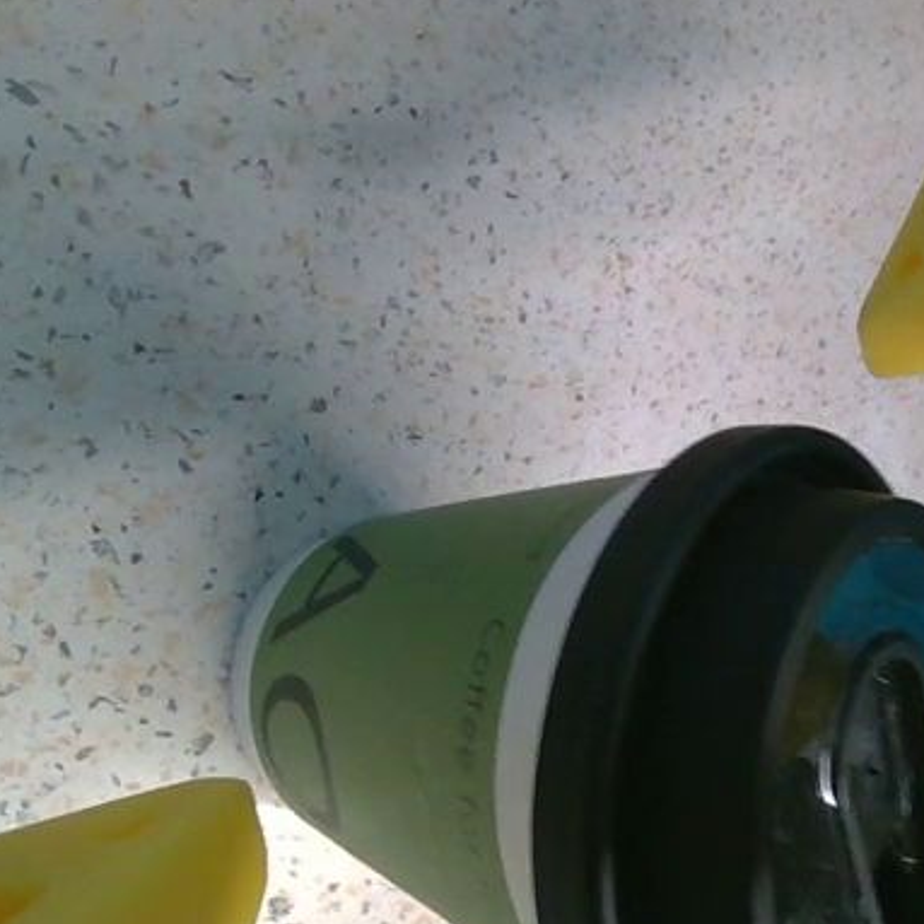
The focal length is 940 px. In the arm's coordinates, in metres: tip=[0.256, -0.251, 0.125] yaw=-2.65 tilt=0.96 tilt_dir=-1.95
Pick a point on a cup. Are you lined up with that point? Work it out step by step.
Cup: pixel (435, 729)
Going straight down, the gripper lands at: (567, 818)
Error right in the image: about 0.001 m
Error up in the image: about 0.006 m
Image right, in the arm's axes = (cos(yaw), sin(yaw)) = (cos(-2.65), sin(-2.65)) = (-0.882, -0.472)
Image up, in the arm's axes = (-sin(yaw), cos(yaw)) = (0.472, -0.882)
Move = error right * image right + error up * image up = 0.001 * (-0.882, -0.472) + 0.006 * (0.472, -0.882) = (0.002, -0.006) m
New position = tip + move = (0.256, -0.251) + (0.002, -0.006) = (0.258, -0.257) m
Length of the move = sqrt(0.002^2 + (-0.006)^2) = 0.006 m
Lined up (within 0.02 m)? 0.006 < 0.02, so yes
